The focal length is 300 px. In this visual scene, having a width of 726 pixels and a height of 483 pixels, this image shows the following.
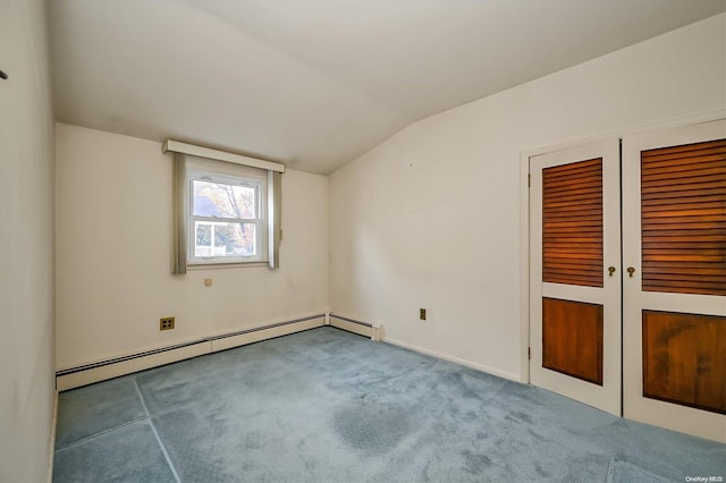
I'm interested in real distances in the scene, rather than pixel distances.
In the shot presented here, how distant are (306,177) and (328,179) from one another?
367 mm

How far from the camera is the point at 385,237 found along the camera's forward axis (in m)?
3.78

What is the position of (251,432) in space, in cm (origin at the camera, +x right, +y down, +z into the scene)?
(-72, 123, 194)

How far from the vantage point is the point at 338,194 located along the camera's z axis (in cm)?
442

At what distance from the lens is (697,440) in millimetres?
1844

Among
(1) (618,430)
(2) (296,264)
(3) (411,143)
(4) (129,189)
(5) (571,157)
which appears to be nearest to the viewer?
(1) (618,430)

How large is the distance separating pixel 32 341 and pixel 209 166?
8.58ft

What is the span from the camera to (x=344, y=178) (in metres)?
4.31

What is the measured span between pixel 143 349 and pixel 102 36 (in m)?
2.57

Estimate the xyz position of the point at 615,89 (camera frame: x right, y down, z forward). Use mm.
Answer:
(1821, -1101, 2182)

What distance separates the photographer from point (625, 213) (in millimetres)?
2115

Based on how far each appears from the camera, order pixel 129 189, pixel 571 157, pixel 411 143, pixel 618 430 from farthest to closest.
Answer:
pixel 411 143 → pixel 129 189 → pixel 571 157 → pixel 618 430

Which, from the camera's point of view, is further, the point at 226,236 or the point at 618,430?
the point at 226,236

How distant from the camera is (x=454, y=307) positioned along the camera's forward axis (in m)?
3.07

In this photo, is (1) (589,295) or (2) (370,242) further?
(2) (370,242)

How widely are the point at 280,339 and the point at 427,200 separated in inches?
97.3

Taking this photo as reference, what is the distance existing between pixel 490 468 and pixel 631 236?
1784 millimetres

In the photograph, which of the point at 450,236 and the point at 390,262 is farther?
the point at 390,262

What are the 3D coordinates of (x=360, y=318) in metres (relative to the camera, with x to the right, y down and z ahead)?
(-0.04, 1.03, 4.07)

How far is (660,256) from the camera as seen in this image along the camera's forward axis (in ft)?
6.58

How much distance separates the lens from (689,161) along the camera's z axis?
1.91m

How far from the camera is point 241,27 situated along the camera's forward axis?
2018 mm

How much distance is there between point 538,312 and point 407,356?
4.49 ft
